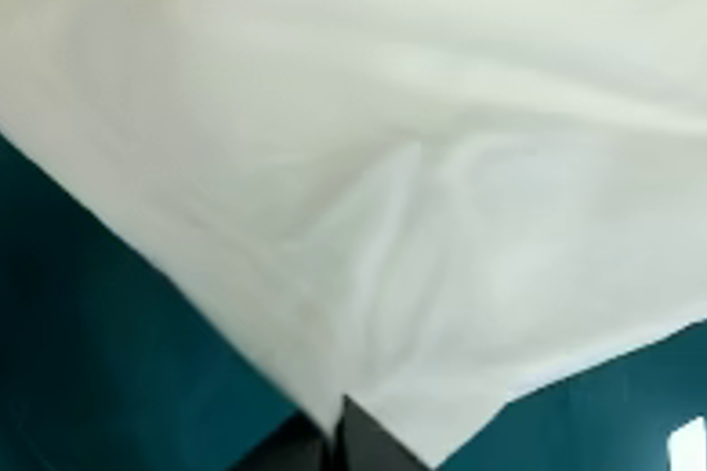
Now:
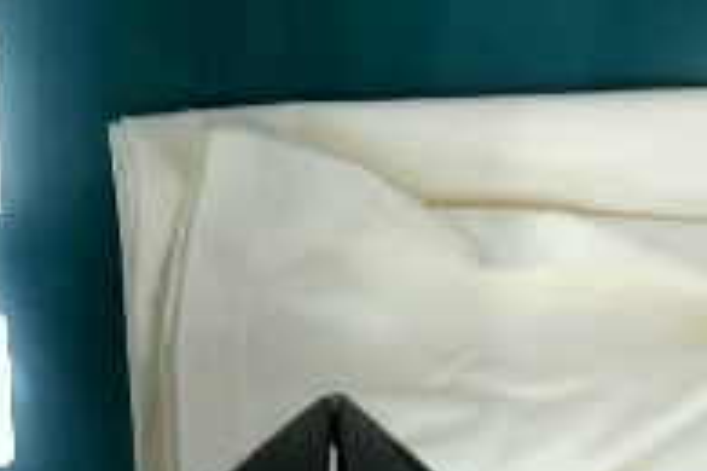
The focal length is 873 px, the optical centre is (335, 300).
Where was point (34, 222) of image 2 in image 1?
out of view
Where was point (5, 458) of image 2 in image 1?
out of view
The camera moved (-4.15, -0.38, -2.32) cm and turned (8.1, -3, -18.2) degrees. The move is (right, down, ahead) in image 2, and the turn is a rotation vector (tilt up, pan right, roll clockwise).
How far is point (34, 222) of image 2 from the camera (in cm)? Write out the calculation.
Match in image 1: out of view, so can't triangulate
Estimated depth ≈ 26.8 cm
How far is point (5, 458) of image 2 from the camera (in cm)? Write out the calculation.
Match in image 1: out of view, so can't triangulate
Estimated depth ≈ 28.1 cm
